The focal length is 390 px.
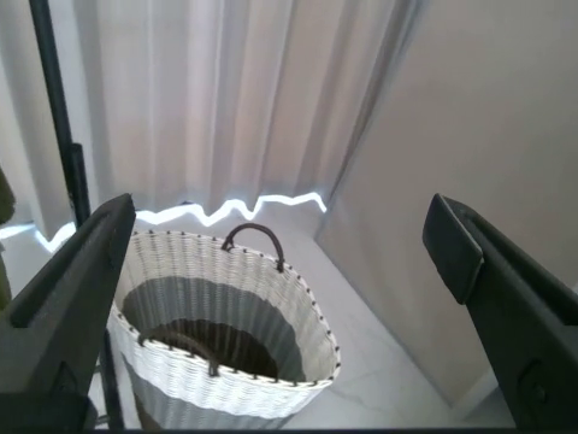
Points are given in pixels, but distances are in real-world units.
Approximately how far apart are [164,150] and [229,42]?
0.463m

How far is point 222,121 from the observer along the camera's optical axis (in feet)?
4.756

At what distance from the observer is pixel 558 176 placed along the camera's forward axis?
0.954 m

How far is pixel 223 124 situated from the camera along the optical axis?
146.6 centimetres

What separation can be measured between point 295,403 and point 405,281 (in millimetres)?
779

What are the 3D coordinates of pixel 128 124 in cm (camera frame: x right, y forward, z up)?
(-56.4, 130.6, 32.4)

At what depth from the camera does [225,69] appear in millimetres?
1312

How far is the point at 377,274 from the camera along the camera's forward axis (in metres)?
1.469

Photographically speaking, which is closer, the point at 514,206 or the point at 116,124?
the point at 514,206

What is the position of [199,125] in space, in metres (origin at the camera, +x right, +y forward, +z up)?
(-0.340, 1.433, 0.343)

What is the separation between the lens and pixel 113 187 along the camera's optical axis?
56.92 inches

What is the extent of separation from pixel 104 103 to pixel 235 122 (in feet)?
1.594

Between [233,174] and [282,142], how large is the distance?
0.822 ft

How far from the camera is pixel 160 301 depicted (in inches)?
39.34

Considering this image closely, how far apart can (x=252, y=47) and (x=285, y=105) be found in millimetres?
286

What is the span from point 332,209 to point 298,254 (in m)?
0.243

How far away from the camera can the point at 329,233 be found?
1.691 m

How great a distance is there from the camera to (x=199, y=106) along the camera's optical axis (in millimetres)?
1374

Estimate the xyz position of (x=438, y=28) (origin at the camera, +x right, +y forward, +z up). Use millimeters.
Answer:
(440, 1179, 558)

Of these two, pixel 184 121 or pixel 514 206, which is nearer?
pixel 514 206

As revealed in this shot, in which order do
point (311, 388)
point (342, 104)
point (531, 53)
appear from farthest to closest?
1. point (342, 104)
2. point (531, 53)
3. point (311, 388)

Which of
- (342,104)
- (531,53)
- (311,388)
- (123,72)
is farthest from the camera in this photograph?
(342,104)
